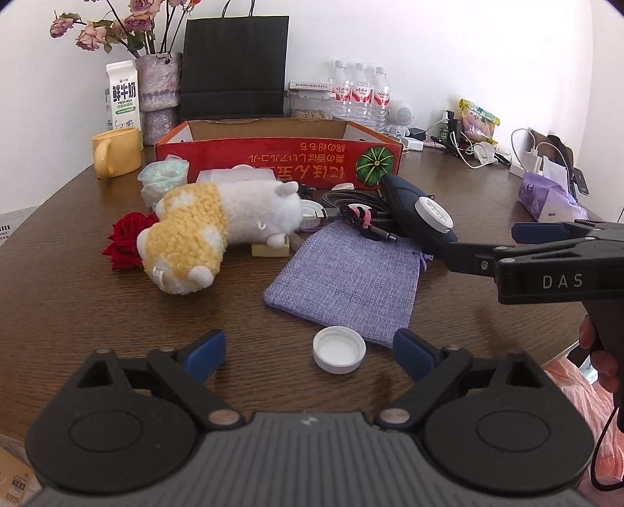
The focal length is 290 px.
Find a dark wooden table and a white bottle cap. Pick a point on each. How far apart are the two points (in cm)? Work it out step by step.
Dark wooden table: at (78, 312), depth ≈ 16.6 cm
White bottle cap: at (339, 350), depth ≈ 16.0 cm
Gap in the image plane ≈ 19.2 cm
Depth gap = 16.6 - 16.0 = 0.6 cm
Straight-line distance = √(gap in the image plane² + depth gap²) = √(19.2² + 0.6²) = 19.2 cm
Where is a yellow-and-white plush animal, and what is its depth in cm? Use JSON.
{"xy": [210, 233], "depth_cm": 18.6}
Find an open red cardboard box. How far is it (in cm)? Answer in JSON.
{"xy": [281, 160], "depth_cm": 34.5}
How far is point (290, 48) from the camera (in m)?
0.644
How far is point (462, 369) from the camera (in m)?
0.077
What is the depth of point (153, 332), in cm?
16.5
